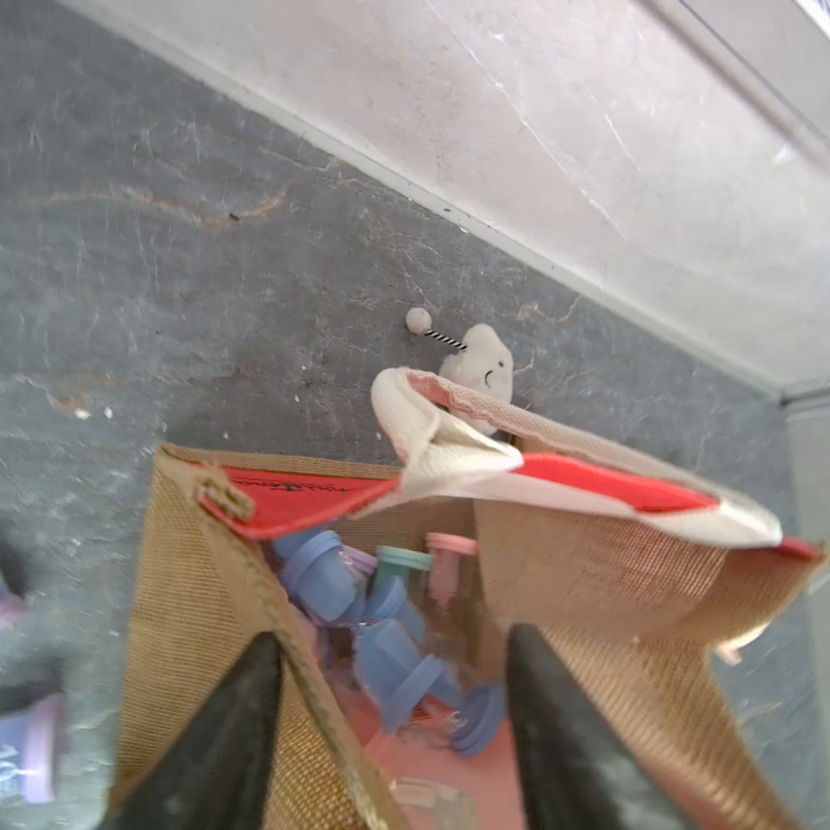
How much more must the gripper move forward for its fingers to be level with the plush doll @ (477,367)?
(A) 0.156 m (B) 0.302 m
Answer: B
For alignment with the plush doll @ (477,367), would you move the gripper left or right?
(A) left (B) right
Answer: B
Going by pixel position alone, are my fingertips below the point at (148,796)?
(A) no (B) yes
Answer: A
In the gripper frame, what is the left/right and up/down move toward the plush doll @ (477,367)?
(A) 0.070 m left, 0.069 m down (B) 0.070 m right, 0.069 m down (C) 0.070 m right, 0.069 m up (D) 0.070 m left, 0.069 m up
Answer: B
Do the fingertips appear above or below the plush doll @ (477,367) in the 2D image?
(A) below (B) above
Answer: A
